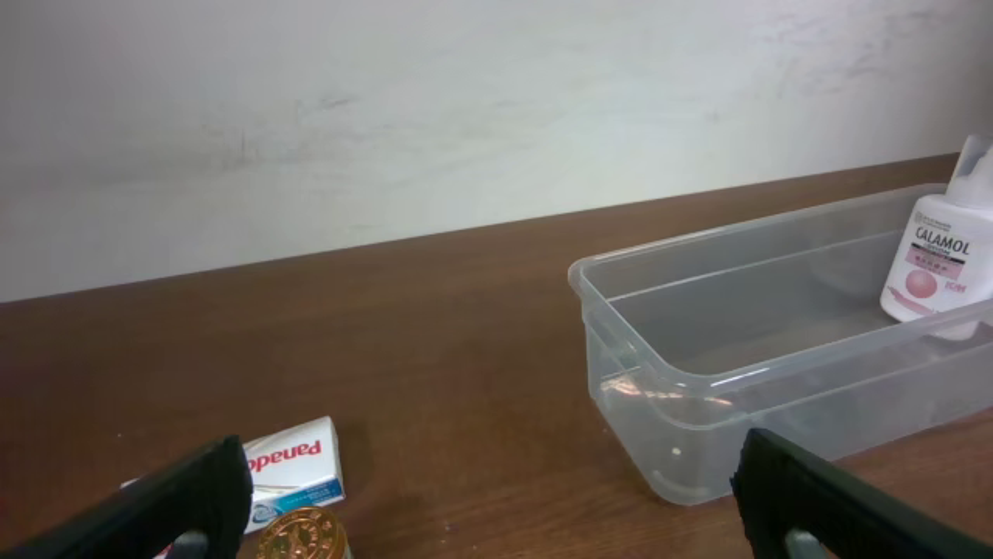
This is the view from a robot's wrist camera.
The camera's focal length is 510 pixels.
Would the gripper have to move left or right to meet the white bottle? Easy: right.
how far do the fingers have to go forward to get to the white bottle That'd be 0.258 metres.
